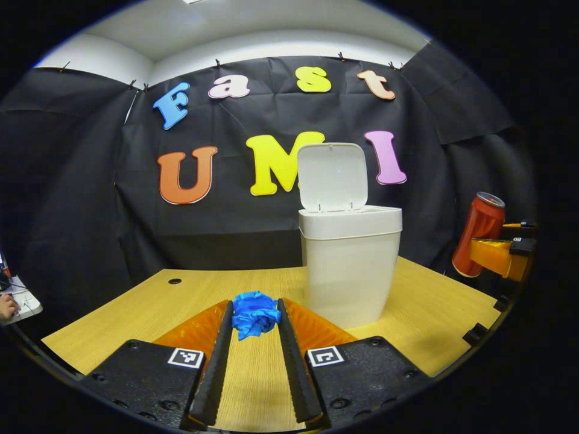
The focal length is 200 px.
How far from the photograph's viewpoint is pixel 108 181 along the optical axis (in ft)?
1.832

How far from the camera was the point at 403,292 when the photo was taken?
431mm

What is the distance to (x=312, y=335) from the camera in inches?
3.39

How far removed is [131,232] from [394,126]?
53.91 inches

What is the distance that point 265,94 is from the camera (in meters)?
0.750

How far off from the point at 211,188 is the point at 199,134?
0.976ft

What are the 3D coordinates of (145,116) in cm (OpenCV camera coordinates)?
(-69.1, -59.3, 63.5)

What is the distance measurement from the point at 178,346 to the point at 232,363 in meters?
0.245

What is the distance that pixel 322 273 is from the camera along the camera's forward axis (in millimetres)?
286

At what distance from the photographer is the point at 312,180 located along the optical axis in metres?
0.459

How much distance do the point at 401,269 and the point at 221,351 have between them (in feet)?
2.279

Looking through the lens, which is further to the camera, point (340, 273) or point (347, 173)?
point (347, 173)

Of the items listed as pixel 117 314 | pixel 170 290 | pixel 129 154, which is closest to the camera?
pixel 117 314

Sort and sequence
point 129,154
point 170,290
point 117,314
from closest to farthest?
point 117,314 → point 170,290 → point 129,154

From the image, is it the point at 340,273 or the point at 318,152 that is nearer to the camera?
the point at 340,273

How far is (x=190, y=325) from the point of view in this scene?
8.8 cm

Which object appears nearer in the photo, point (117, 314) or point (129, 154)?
point (117, 314)

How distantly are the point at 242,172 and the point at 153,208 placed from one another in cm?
42.0

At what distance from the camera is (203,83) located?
0.694 metres

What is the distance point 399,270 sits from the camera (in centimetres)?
57.7

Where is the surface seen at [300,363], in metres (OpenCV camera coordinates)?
(0.009, 0.070, 0.060)

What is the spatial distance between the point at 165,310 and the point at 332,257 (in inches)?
15.98

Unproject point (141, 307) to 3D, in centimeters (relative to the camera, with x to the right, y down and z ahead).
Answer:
(-35.8, 26.3, 32.3)
